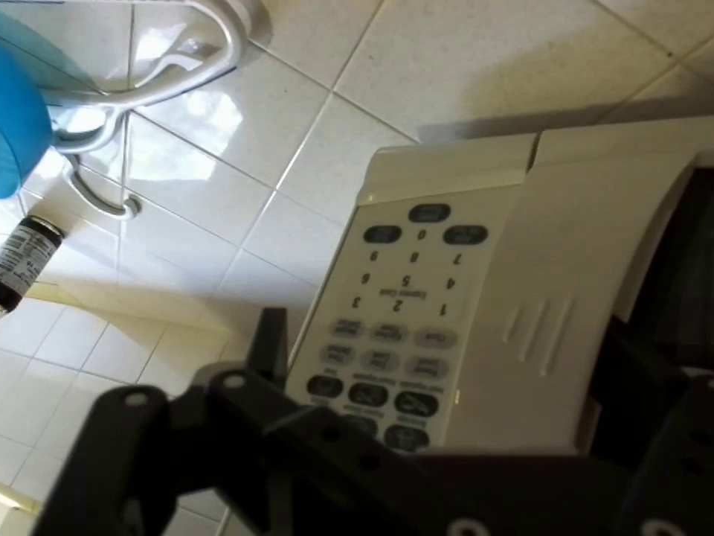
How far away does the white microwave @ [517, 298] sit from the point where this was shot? ~6.6 in
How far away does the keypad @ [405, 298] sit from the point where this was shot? ~8.3 in
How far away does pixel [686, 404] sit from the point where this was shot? ~4.3 in
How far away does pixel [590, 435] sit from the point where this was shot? ~5.8 in
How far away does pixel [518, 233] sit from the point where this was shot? ~7.3 in
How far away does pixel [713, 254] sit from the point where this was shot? ~7.2 in
